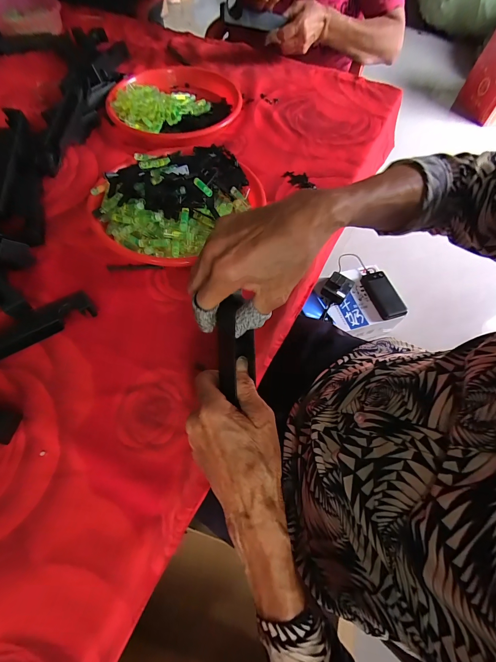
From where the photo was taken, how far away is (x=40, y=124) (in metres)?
0.561

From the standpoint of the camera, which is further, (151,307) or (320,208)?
(151,307)

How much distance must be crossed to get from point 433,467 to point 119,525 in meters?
0.290

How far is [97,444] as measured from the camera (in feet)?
1.019

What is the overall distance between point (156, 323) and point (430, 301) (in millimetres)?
972

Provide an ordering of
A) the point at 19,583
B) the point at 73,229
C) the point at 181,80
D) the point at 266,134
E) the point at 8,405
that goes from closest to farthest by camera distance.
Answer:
the point at 19,583, the point at 8,405, the point at 73,229, the point at 266,134, the point at 181,80

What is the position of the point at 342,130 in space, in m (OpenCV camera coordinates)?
(0.186, -0.396, 0.578)

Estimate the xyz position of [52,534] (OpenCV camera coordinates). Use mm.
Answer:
(-188, 196, 282)

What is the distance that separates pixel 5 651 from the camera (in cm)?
24.3

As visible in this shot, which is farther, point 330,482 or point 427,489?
point 330,482

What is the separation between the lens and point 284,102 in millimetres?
621

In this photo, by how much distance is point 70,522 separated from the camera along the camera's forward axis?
286 mm

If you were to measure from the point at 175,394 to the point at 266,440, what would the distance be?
0.464 feet

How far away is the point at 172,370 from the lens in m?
0.347

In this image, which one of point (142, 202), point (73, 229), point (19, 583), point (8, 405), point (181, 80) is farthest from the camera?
point (181, 80)

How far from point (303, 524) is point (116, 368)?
0.915 feet

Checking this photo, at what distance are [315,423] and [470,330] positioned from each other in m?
0.990

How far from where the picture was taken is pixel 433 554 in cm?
19.1

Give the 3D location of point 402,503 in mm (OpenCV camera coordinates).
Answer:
(125, 139, 236)

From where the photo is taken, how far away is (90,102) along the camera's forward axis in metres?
0.541

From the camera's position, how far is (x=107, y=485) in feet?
0.974

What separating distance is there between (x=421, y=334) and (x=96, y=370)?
1068 mm

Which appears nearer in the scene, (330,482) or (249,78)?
(330,482)
